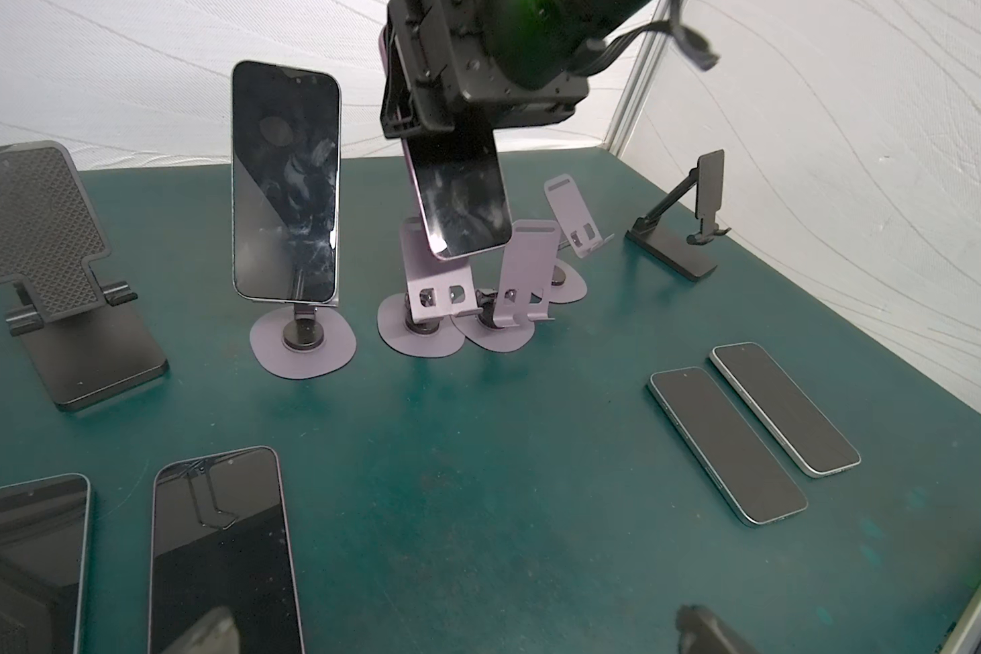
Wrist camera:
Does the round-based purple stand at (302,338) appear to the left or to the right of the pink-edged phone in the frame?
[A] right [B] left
B
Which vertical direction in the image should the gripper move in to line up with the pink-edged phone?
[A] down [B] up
B
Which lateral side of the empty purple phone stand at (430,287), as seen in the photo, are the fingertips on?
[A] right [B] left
A
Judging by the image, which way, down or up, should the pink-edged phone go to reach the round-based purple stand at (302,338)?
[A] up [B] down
B
